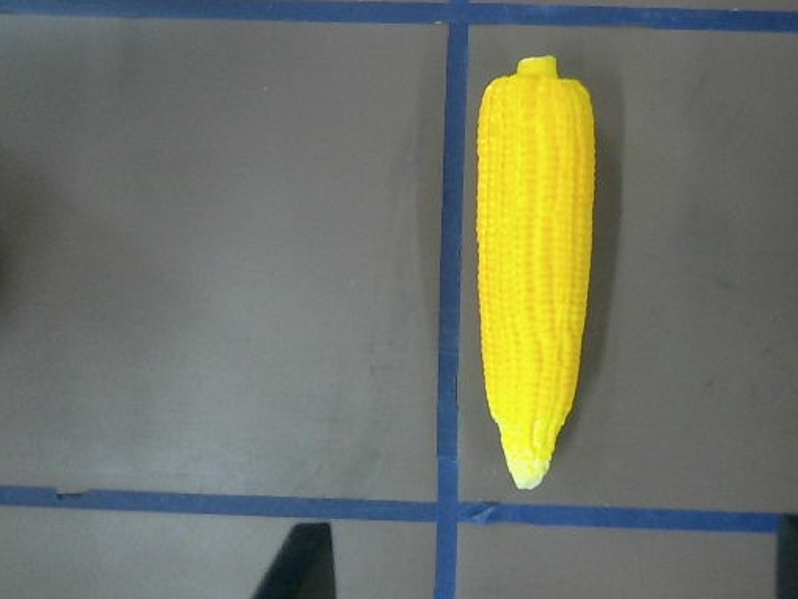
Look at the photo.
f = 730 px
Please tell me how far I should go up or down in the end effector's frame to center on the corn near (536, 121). 10.6 centimeters up.
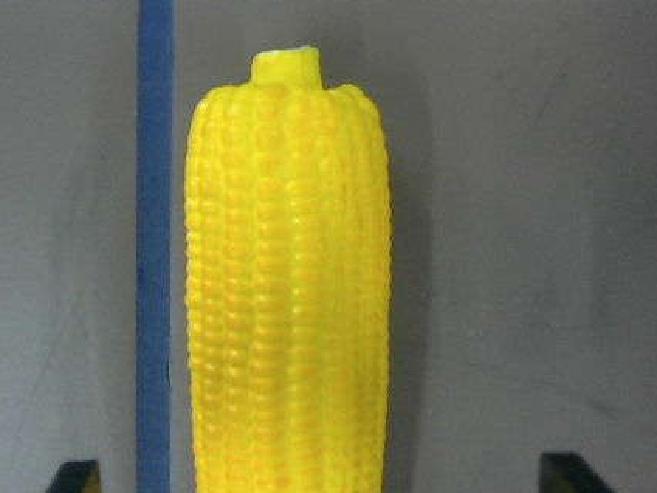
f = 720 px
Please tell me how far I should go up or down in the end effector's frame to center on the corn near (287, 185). 6.4 centimeters up.
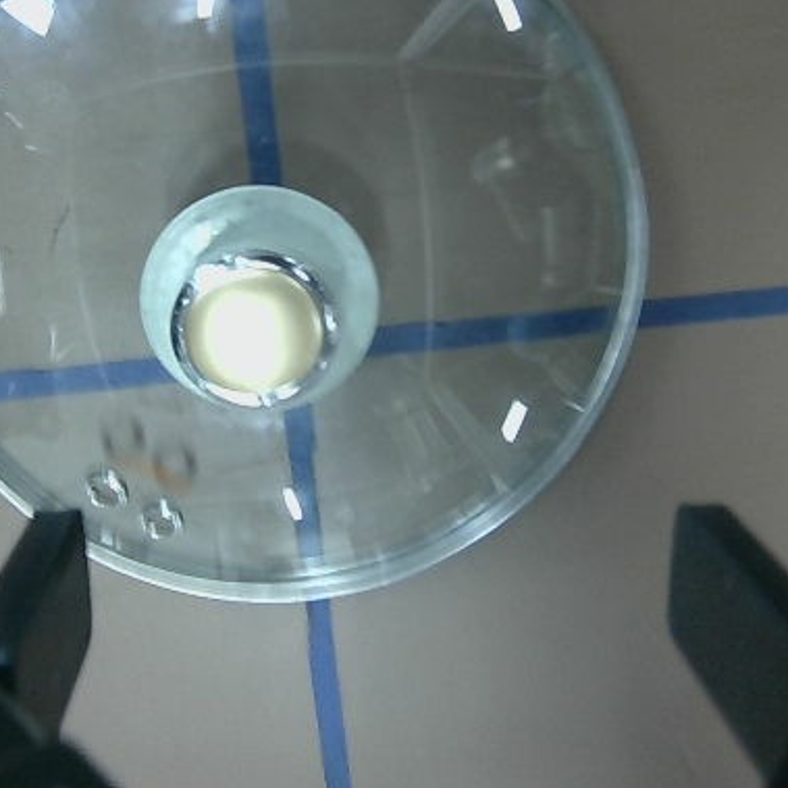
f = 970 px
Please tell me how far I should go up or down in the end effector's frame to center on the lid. 3.5 centimeters up.
